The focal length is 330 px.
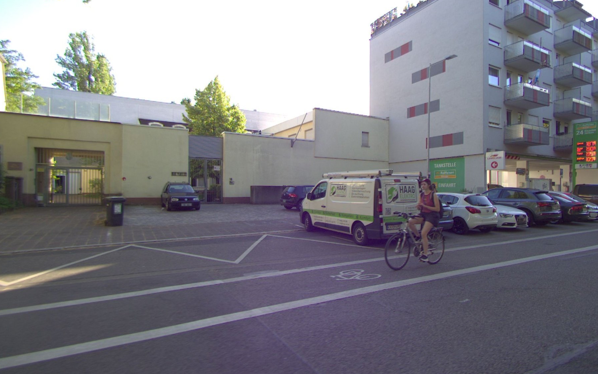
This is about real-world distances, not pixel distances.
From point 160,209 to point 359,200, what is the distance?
12623mm

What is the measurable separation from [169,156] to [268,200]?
7.13 metres

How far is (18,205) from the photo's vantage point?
17.5 m

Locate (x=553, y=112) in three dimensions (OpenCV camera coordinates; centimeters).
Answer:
(2216, -620, 2790)

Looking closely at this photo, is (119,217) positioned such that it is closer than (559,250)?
No

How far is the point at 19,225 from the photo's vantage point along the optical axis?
1240 cm

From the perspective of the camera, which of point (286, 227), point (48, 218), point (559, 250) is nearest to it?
point (559, 250)

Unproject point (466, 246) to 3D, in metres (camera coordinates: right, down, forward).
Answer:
(4.58, 1.55, 8.81)

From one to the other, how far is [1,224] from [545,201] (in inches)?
861

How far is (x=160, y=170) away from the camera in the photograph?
21545 millimetres

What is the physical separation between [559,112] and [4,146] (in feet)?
132

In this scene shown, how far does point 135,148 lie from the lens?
68.4ft

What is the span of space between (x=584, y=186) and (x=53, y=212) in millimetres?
32867

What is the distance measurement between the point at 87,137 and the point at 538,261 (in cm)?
2220

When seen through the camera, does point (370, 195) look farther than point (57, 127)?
No

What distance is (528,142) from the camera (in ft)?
84.6

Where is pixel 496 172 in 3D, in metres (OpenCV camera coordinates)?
(27.06, -1.91, 44.09)

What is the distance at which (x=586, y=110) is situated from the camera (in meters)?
27.7

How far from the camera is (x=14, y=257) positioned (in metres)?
8.02

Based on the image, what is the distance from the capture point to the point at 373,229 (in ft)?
29.4

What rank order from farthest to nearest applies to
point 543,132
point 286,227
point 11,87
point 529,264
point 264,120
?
point 264,120 → point 11,87 → point 543,132 → point 286,227 → point 529,264

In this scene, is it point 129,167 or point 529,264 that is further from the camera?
point 129,167

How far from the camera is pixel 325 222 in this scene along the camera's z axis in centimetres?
1098
